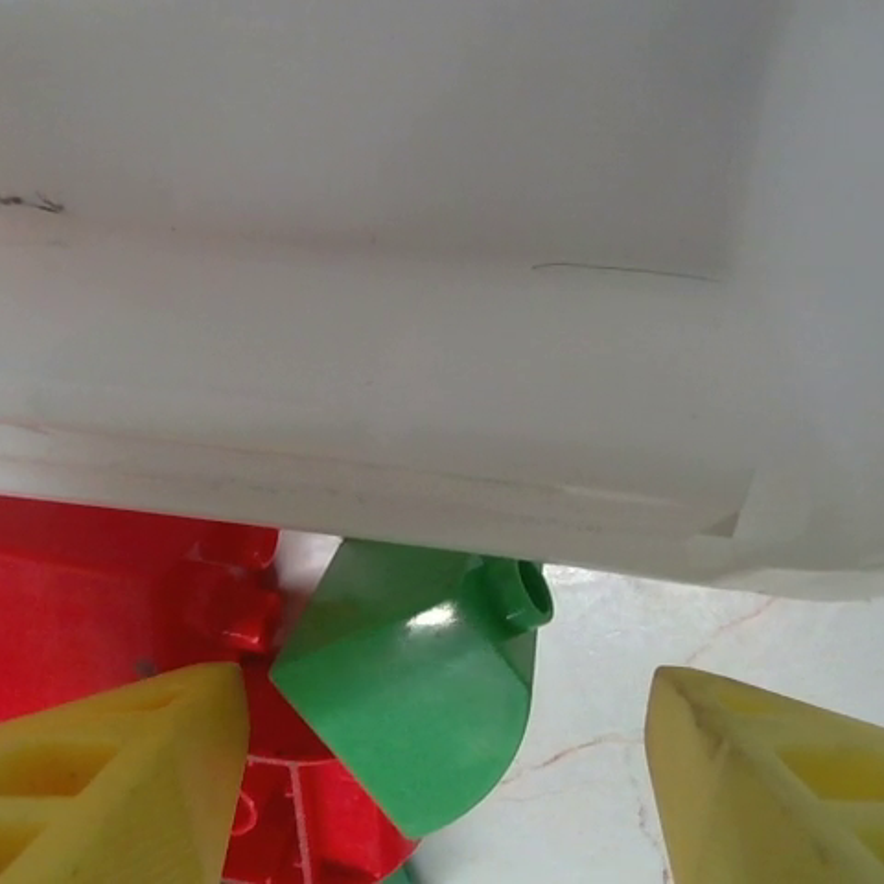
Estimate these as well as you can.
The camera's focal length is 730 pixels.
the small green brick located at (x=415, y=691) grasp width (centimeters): 3
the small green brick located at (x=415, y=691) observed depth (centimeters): 9
